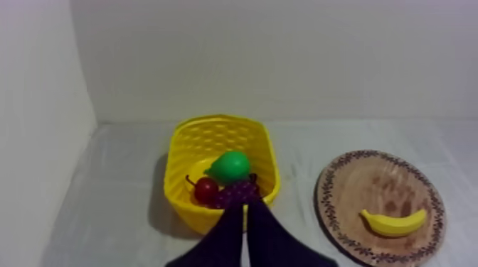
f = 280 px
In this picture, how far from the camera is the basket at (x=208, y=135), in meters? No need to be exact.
approximately 0.59 meters
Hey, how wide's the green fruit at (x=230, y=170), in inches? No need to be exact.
approximately 3 inches
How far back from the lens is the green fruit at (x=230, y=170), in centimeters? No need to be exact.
approximately 53 centimeters
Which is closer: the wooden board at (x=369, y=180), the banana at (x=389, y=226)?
the banana
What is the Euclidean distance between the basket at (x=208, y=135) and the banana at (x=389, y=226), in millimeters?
approximately 418 millimeters
